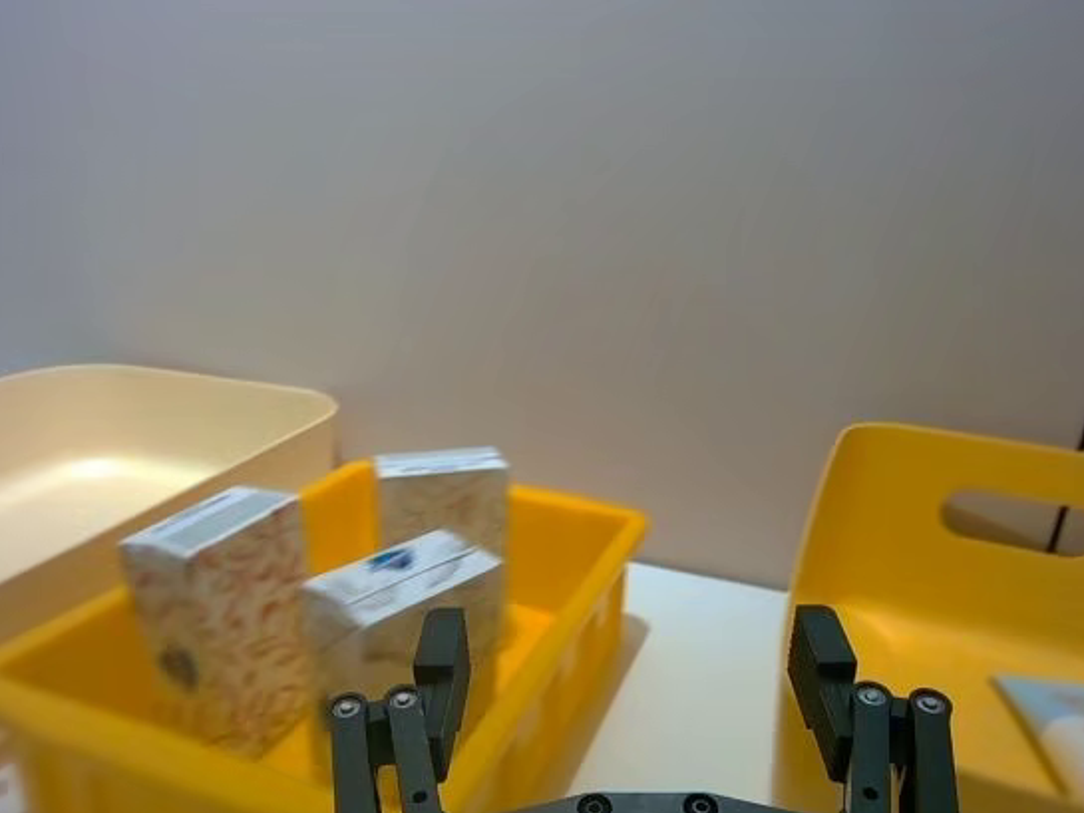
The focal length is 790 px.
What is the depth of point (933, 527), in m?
0.439
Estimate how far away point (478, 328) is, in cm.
50.0
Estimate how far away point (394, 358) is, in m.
0.528
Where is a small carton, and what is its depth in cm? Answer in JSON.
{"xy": [454, 491], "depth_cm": 36.6}
